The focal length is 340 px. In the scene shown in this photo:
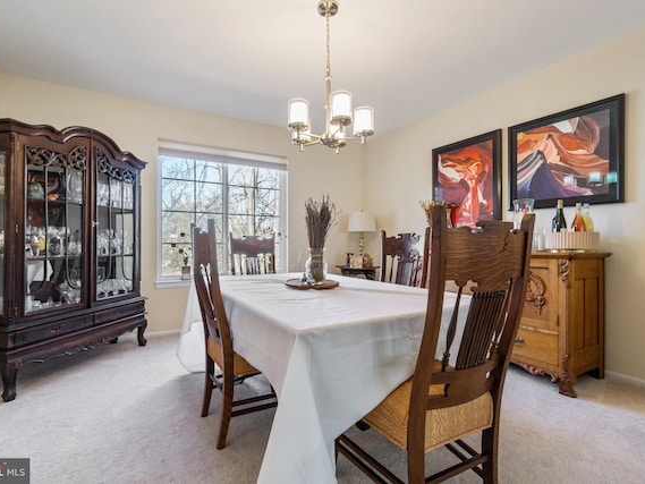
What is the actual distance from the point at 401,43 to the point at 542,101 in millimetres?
1388

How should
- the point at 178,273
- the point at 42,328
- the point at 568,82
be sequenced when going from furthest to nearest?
the point at 178,273, the point at 568,82, the point at 42,328

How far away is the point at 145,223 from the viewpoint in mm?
3523

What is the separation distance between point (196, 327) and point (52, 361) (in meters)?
1.28

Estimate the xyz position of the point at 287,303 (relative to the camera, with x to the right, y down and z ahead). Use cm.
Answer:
(-16, 27, 150)

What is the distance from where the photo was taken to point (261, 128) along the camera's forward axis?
4154mm

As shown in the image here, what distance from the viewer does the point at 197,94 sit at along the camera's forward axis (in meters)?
3.32

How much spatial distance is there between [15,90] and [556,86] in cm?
463

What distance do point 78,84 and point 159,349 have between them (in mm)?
2558

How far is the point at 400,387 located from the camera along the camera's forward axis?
1.21 meters

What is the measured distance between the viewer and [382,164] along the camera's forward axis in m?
4.65

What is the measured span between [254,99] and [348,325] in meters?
2.95

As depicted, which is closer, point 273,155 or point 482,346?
point 482,346

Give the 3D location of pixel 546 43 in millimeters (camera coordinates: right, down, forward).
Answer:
(1649, -1460, 2556)

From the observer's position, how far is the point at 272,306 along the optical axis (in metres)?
1.42

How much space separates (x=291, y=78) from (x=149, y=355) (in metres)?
2.73

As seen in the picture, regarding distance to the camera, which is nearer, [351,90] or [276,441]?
[276,441]

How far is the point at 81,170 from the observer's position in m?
2.64

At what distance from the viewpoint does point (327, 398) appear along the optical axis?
3.55ft

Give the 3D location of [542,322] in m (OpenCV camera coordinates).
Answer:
(1.56, 0.57, 2.47)

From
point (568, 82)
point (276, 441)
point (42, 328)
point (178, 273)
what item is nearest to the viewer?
point (276, 441)

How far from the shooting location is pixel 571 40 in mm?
2527

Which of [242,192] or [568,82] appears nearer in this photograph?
[568,82]
